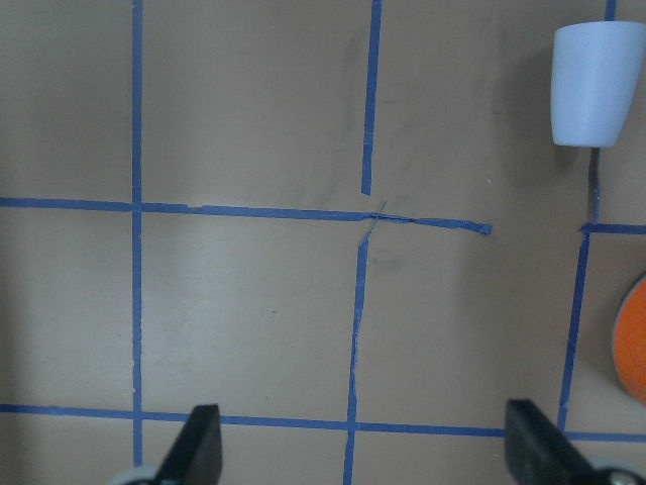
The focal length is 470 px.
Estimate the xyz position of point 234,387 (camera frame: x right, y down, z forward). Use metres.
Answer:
(-0.101, 0.161, 0.527)

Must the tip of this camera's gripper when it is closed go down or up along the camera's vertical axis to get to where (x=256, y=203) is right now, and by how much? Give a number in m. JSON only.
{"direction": "up", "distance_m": 0.101}

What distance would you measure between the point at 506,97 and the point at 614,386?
0.34 meters

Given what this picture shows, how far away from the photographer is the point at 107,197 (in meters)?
0.50

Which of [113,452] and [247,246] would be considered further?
[113,452]

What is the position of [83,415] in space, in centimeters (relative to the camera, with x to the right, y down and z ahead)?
(-27.6, 19.6, 53.5)

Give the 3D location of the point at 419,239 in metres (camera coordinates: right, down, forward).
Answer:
(0.102, -0.004, 0.503)

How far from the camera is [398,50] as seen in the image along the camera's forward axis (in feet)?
1.57

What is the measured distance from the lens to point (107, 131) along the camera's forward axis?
0.49 m

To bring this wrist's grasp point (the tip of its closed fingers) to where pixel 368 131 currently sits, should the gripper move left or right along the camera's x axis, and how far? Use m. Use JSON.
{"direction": "right", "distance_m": 0.034}

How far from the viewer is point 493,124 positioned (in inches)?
19.20

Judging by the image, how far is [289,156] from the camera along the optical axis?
49.3 centimetres

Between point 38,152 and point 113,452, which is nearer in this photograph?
point 38,152

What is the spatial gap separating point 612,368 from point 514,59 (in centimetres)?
35.3

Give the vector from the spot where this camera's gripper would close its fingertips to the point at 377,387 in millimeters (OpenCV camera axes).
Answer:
(47, 103, 364)

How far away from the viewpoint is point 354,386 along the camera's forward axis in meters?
0.53

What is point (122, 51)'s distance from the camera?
1.579 ft

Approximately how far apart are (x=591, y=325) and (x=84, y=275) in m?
0.56

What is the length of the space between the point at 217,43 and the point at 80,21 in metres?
0.14

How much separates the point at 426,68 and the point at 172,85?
26.3 cm

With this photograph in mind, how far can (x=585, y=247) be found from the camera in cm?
50.2

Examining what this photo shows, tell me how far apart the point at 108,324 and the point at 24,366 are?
0.363 ft

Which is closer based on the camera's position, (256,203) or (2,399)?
(256,203)

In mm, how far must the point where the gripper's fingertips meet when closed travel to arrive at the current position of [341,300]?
352

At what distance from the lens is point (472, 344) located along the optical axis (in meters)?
0.52
